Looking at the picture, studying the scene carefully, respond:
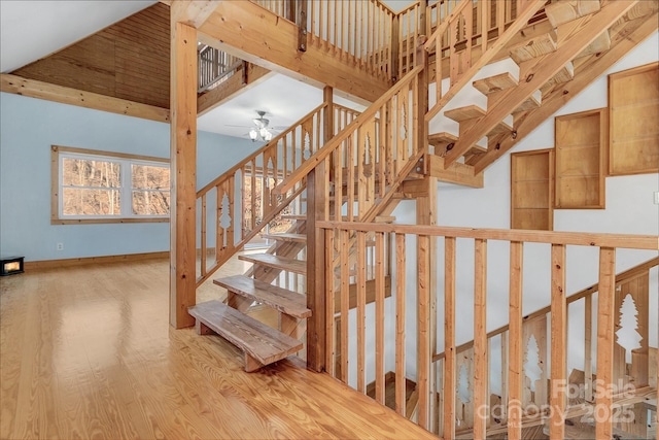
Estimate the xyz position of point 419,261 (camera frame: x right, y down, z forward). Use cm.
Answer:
(42, 19, 142)

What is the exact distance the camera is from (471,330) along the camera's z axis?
12.6 feet

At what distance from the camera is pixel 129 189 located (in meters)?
5.27

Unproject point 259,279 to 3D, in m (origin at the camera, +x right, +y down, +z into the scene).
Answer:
(-0.63, 0.54, 2.77)

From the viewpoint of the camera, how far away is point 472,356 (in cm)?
331

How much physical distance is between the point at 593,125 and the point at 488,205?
49.0 inches

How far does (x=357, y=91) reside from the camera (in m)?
3.81

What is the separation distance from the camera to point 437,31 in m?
2.60

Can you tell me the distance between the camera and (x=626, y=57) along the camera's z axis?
285cm

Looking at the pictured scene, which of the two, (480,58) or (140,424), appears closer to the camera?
(140,424)

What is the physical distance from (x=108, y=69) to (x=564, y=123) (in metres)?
6.50

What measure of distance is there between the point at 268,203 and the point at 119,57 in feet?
13.8

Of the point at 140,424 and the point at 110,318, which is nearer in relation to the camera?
the point at 140,424

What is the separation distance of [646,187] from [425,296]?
9.38 feet

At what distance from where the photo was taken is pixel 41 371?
5.30ft

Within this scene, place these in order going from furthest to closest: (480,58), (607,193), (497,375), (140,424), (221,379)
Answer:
(497,375)
(607,193)
(480,58)
(221,379)
(140,424)

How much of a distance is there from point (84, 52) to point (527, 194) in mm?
6645

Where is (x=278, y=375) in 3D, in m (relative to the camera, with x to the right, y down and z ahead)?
(-0.28, 0.84, 1.66)

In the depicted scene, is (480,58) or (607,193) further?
(607,193)

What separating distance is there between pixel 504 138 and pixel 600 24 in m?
1.43

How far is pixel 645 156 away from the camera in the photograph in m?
2.79

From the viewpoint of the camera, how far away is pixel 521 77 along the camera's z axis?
2379 millimetres

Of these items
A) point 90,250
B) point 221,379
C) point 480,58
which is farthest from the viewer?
point 90,250
